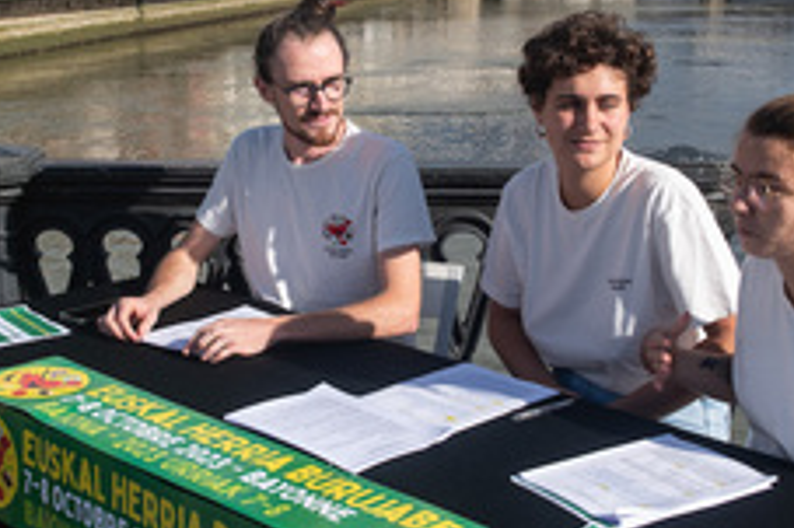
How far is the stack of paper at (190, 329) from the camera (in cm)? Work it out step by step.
Edges: (150, 345), (268, 312)
Physical size ~ 24.6 cm
Size in pixels = sqrt((268 - 150)**2 + (345 - 312)**2) = 123 px
Focal length ~ 1400 px
Distance = focal length * physical size / size in pixels = 1400 * 24.6 / 123 = 280.0 cm
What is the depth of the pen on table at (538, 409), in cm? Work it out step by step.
Edges: (510, 421), (573, 396)
Physical size ~ 11.3 cm
Size in pixels = sqrt((573 - 510)**2 + (421 - 396)**2) = 68 px
Distance = focal length * physical size / size in pixels = 1400 * 11.3 / 68 = 232.6 cm
